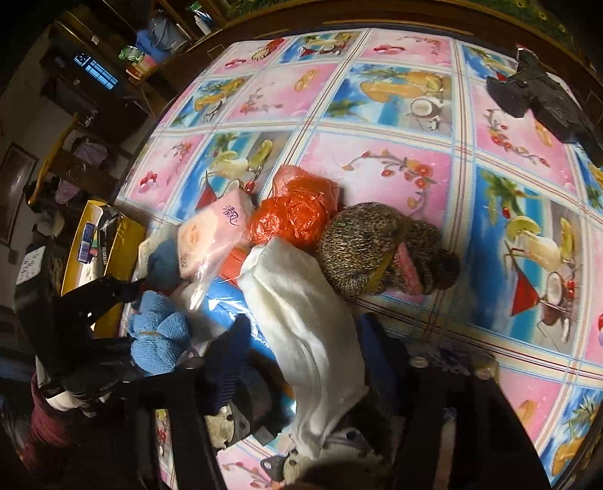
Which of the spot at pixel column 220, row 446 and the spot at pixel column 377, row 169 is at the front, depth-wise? The spot at pixel column 220, row 446
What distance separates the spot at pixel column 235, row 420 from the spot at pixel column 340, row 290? 9.4 cm
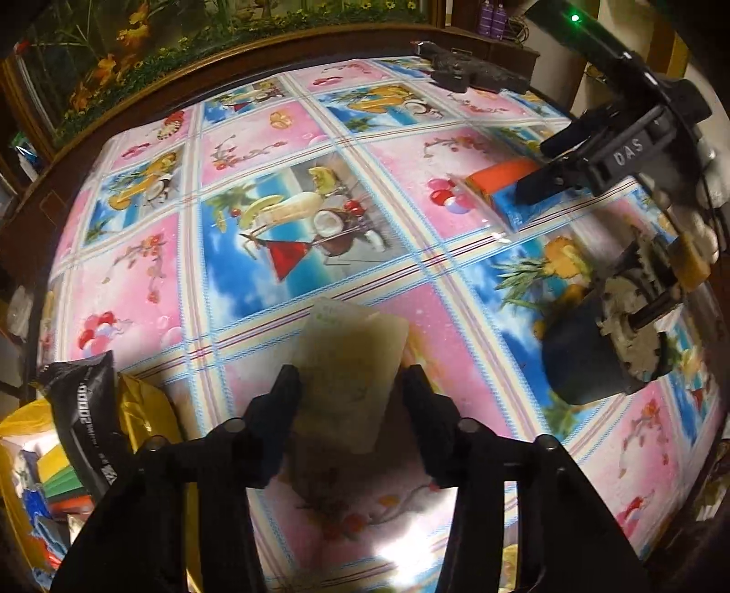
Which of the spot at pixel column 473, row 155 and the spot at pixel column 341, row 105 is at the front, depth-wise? The spot at pixel column 473, row 155
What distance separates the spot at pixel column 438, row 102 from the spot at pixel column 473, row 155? 12.4 cm
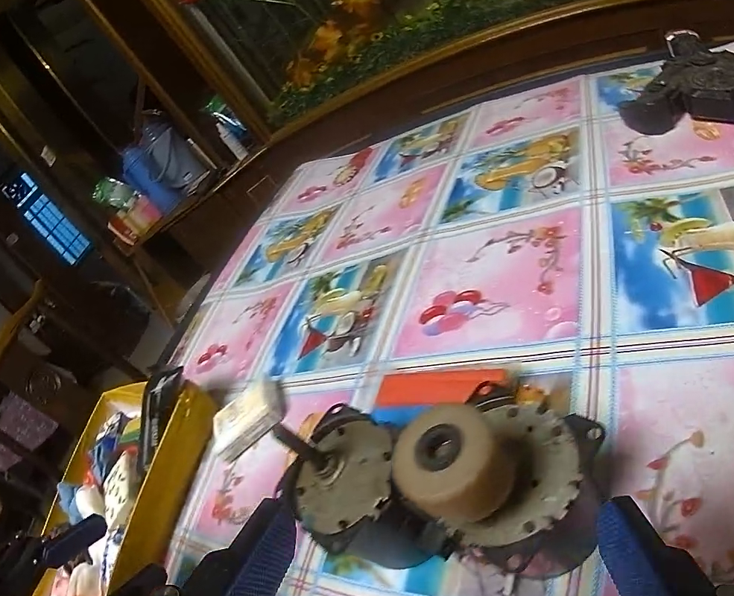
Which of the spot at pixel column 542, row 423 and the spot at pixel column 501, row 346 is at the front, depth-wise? The spot at pixel column 542, row 423
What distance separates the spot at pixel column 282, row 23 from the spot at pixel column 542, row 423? 153.5 cm
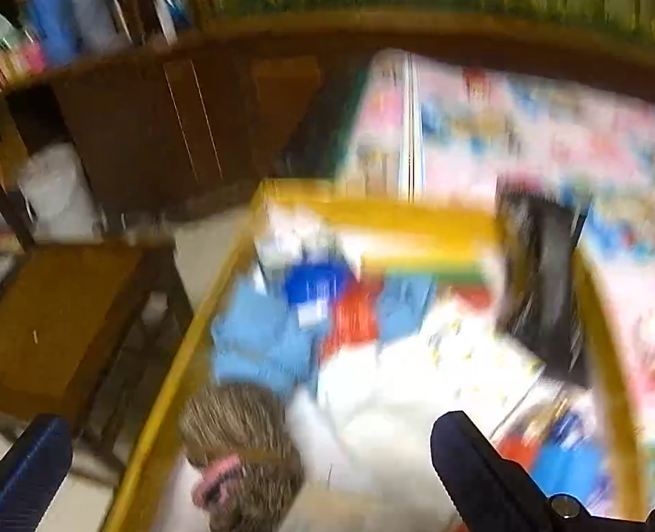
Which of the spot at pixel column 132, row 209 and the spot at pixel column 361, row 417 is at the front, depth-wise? The spot at pixel column 361, row 417
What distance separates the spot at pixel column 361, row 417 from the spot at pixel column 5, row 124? 203.8 cm
